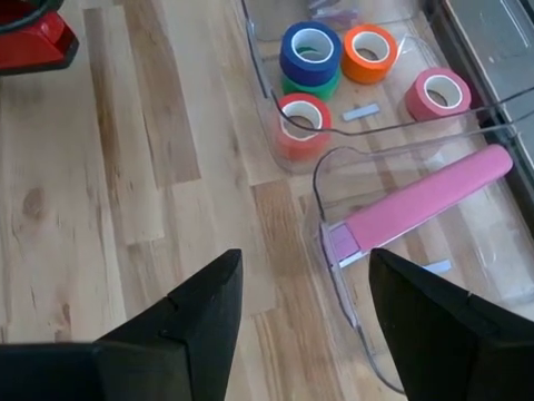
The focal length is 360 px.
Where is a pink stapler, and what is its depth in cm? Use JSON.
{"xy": [373, 227], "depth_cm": 29.5}
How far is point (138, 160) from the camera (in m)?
0.355
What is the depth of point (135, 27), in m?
0.404
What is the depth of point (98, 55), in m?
0.387
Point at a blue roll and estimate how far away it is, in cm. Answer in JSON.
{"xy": [310, 71], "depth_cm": 35.2}
